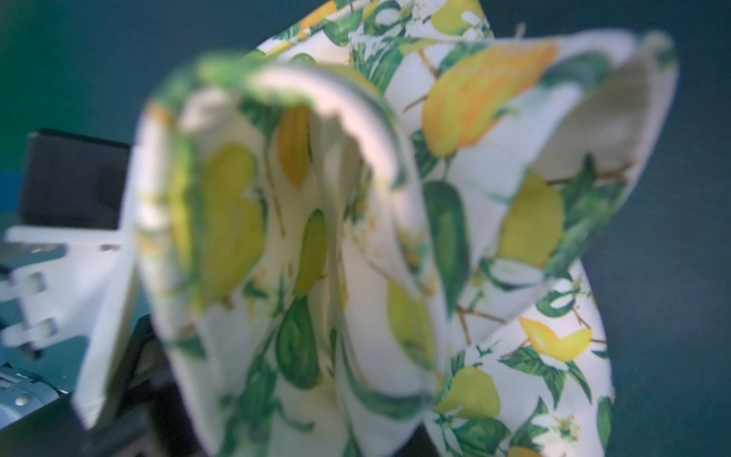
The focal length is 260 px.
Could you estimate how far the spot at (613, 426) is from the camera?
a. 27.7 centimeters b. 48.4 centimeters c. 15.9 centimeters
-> c
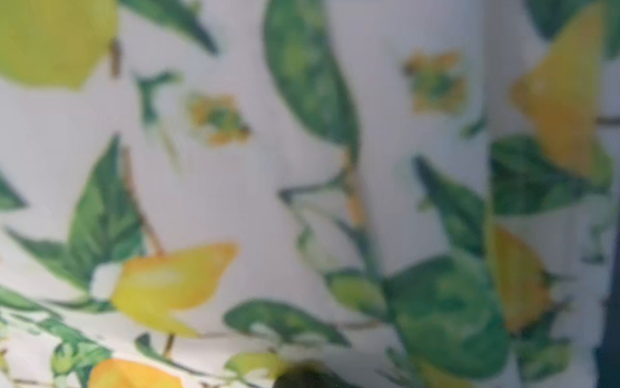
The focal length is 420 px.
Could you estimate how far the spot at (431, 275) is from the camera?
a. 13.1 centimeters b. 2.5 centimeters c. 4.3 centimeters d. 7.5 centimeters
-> d
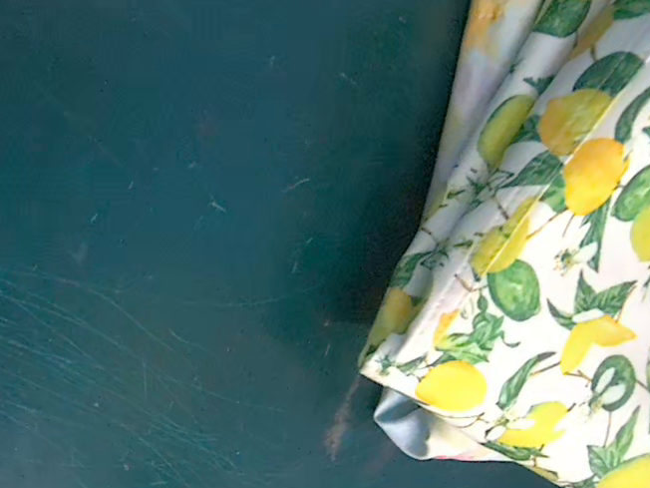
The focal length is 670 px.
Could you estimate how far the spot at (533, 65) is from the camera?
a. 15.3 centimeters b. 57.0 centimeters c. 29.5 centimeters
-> c
